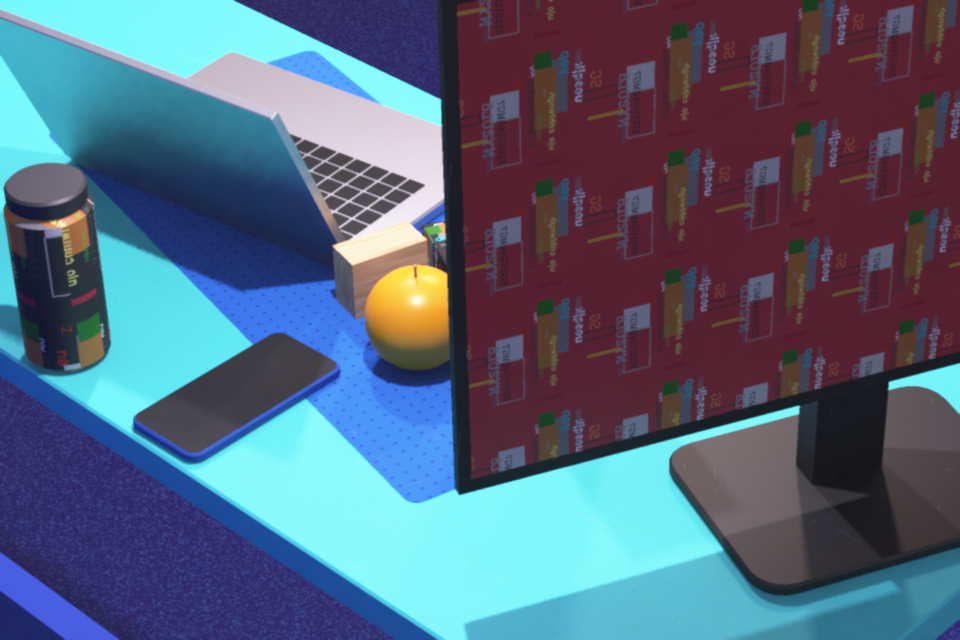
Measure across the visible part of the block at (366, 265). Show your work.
True size ≈ 7.8 cm
Edges: (336, 290), (414, 228)
Size in the image = √((414 − 336)² + (290 − 228)²) = 100 px
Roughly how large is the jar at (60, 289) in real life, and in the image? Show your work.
True size ≈ 16.0 cm
Edges: (41, 163), (73, 370)
Size in the image = √((73 − 41)² + (370 − 163)²) = 209 px
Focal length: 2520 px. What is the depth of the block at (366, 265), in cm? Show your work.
Depth = focal length × true size / size in the image = 2520 × 7.8 / 100 = 196.6 cm
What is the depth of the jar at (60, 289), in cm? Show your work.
Depth = focal length × true size / size in the image = 2520 × 16.0 / 209 = 192.9 cm
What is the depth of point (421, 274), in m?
1.871
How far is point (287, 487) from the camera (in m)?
1.786
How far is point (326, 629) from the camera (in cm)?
290.4
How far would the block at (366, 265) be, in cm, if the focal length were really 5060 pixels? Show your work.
Depth = focal length × true size / size in the image = 5060 × 7.8 / 100 = 394.7 cm
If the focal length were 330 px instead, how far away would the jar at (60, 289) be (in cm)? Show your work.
Depth = focal length × true size / size in the image = 330 × 16.0 / 209 = 25.3 cm
